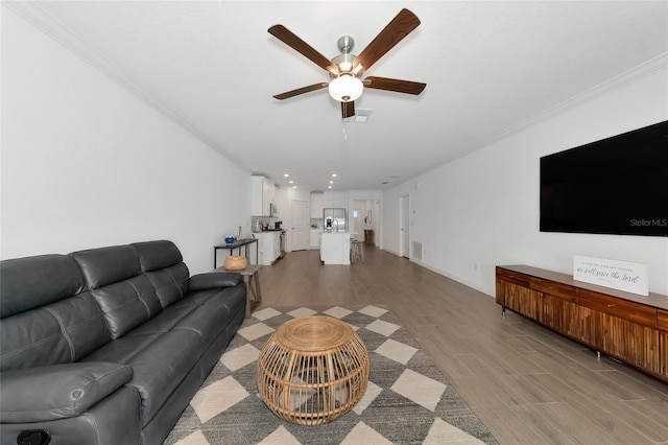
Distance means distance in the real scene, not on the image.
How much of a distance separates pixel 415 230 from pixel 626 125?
15.8ft

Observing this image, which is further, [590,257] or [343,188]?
[343,188]

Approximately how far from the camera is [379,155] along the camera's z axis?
15.4 feet

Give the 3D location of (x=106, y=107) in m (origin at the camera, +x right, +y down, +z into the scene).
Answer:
(-2.06, -1.05, 2.18)

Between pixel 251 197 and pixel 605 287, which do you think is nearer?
pixel 605 287

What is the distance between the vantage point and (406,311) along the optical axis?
339cm

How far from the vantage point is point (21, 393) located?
94cm

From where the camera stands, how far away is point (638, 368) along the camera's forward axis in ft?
6.14

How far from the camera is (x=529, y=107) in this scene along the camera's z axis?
277 cm

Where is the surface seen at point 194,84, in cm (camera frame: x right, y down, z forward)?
(-134, -133, 230)

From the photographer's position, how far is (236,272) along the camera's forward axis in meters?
3.17

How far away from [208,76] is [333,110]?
1313mm

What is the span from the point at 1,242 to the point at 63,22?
4.91ft

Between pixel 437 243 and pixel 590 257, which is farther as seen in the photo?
pixel 437 243

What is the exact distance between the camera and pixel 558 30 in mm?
1678

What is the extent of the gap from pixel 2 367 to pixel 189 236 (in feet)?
8.20

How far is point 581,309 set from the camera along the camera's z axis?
2238mm

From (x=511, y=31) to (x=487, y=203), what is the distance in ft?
9.57

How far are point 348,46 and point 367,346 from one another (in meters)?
2.67

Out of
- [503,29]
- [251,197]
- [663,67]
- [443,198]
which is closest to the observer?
[503,29]

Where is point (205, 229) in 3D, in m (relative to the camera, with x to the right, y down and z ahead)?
(-2.12, 0.11, 3.96)

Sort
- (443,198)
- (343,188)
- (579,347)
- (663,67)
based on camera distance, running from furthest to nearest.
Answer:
(343,188)
(443,198)
(579,347)
(663,67)

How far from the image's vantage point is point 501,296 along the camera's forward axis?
313 centimetres
